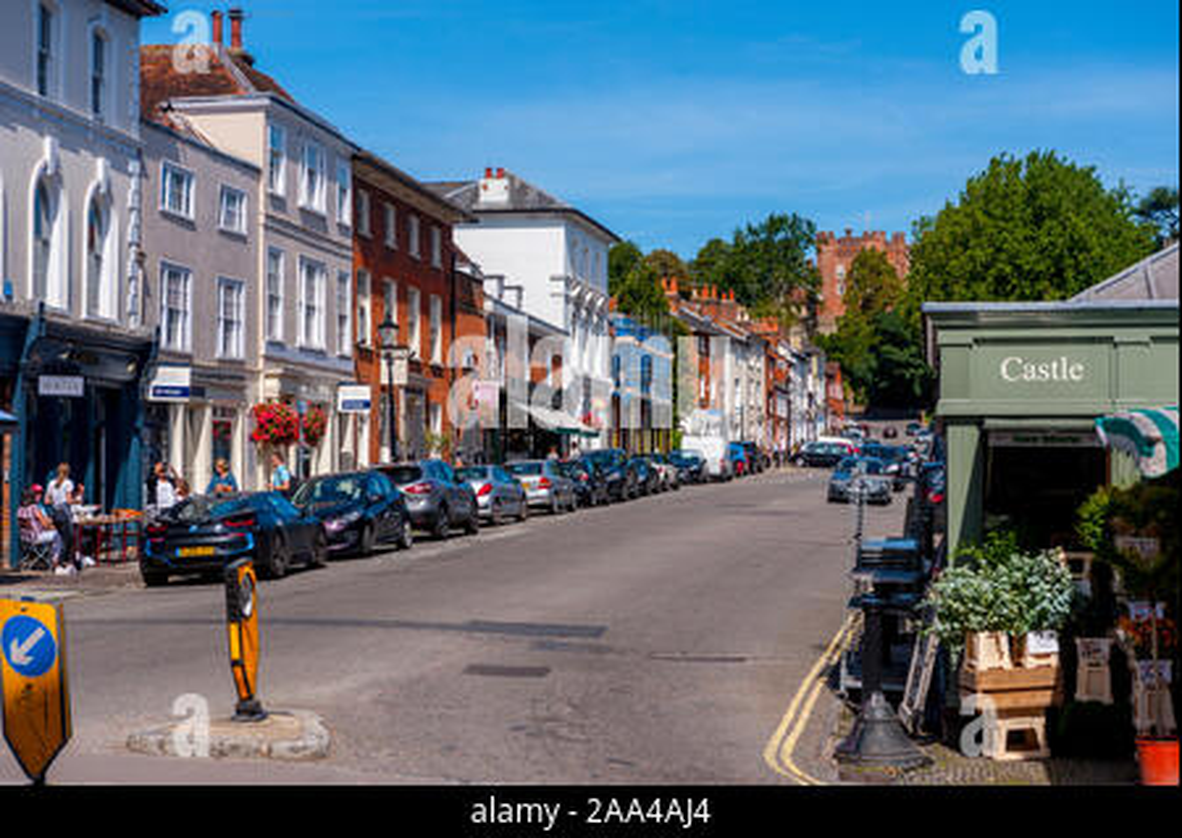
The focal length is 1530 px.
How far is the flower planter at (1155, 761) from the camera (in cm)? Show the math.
Opposite edges: (1157, 737), (1157, 785)
True size ≈ 26.9 cm
Apparent size = 785 - 737 = 48 px
Distance from the camera = focal length * true size / apparent size = 1530 * 26.9 / 48 = 857.4 cm
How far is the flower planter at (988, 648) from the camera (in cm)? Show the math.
Opposite edges: (964, 650), (1011, 650)
True size ≈ 32.9 cm
Apparent size = 1011 - 964 = 47 px
Distance from the camera = focal length * true size / apparent size = 1530 * 32.9 / 47 = 1071.0 cm
